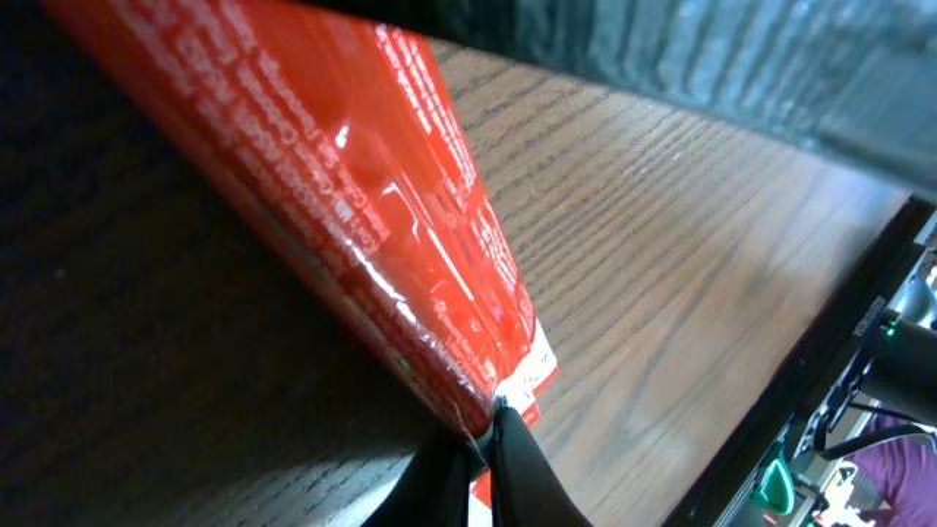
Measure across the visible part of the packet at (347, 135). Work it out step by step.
Real size ≈ 2.9 cm
Endpoints: (253, 225), (432, 57)
Size in the image = √((432 - 253)² + (225 - 57)²) = 245 px
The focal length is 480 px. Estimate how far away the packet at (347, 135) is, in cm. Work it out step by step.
Distance from the camera = focal length × real size / size in the image = 480 × 2.9 / 245 = 5.7 cm
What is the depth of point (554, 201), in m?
0.088
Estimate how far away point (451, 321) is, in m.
0.073
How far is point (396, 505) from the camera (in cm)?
5.9
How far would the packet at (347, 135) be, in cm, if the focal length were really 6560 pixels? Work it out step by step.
Distance from the camera = focal length × real size / size in the image = 6560 × 2.9 / 245 = 77.6 cm
